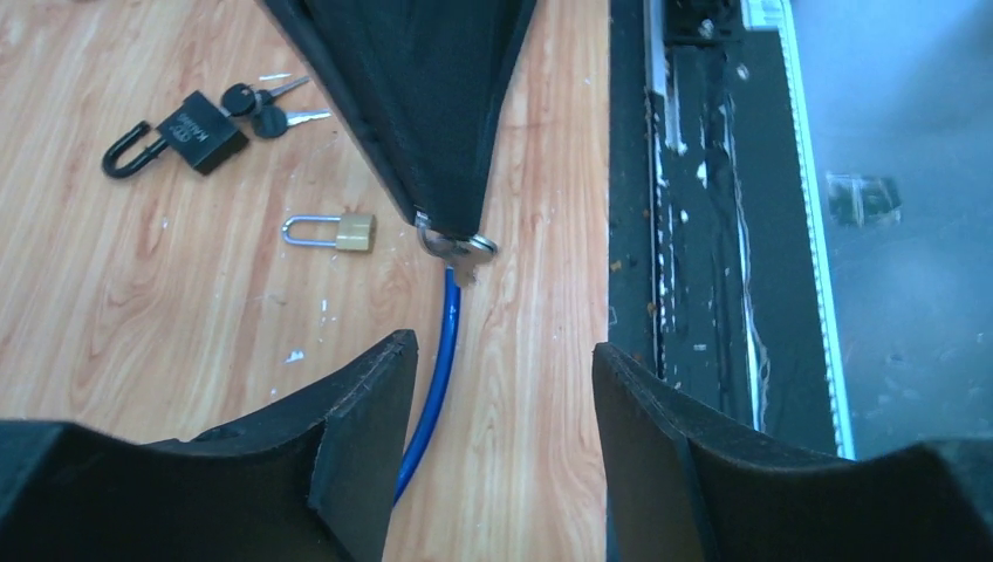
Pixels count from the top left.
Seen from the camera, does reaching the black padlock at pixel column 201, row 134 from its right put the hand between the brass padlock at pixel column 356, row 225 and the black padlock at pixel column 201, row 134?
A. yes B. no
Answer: A
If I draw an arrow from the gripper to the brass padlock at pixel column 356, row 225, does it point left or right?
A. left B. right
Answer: A
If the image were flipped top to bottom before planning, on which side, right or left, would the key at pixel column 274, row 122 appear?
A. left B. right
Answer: A
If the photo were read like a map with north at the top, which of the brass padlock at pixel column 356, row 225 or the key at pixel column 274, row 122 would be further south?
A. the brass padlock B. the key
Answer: A
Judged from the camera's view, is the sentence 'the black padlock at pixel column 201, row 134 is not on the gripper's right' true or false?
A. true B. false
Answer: A
